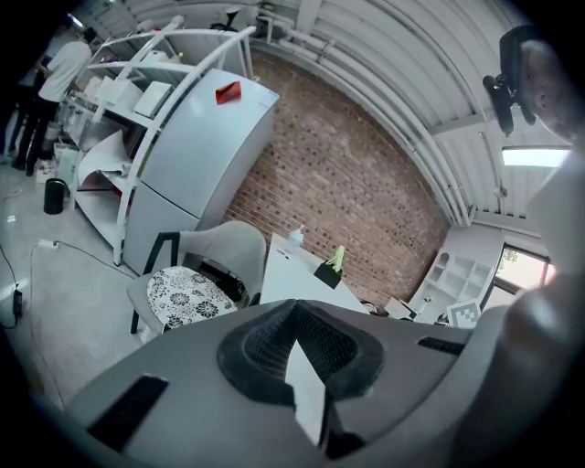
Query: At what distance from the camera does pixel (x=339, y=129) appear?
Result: Around 125.5 cm.
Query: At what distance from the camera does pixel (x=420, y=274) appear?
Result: Around 195.3 cm.
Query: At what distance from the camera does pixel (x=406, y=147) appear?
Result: Around 136.5 cm.
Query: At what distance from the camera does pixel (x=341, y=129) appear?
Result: Around 125.7 cm.
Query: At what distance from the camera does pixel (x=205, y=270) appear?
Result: Around 129.8 cm.
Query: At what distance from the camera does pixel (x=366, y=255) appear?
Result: Around 163.7 cm.
